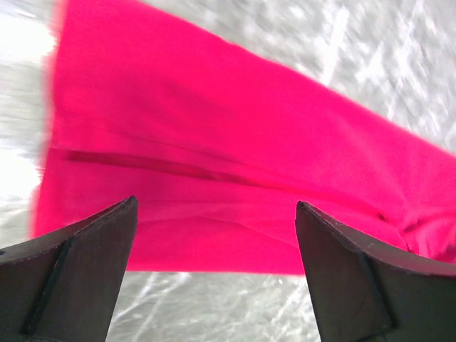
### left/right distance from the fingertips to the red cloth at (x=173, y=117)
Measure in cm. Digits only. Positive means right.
-3.5

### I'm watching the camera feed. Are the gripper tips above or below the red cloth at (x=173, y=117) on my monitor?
below

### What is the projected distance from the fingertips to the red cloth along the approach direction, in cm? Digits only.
8.1

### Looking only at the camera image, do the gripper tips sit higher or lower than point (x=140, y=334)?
higher

